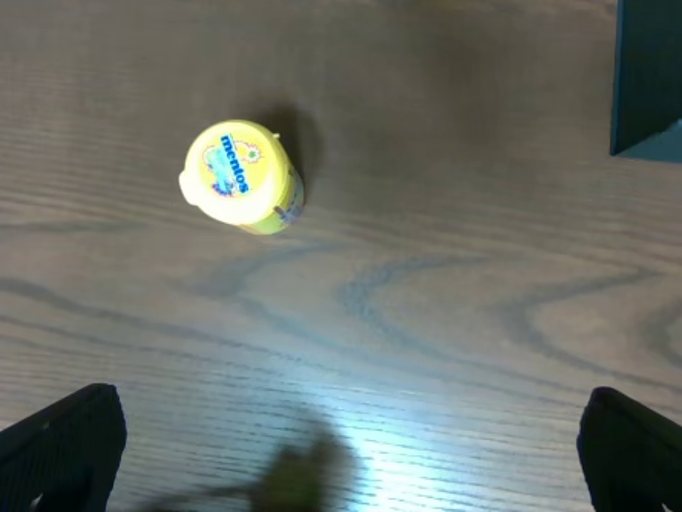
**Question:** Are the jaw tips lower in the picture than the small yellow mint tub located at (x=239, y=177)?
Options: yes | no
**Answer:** yes

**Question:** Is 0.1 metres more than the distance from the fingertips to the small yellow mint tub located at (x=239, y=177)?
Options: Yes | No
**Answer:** No

